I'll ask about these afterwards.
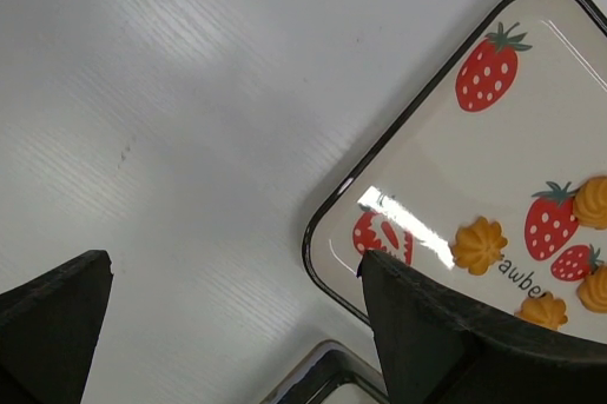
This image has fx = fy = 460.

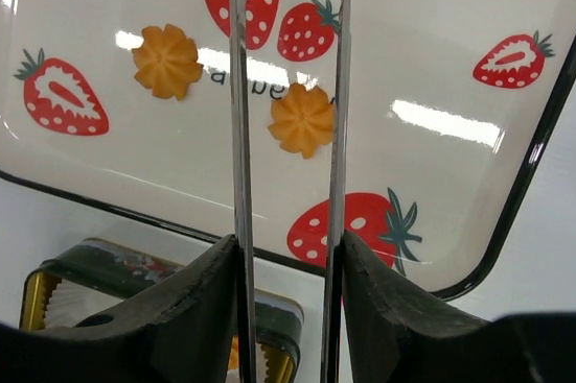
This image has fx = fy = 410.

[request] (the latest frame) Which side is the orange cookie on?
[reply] left
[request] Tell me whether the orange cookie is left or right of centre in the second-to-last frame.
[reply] right
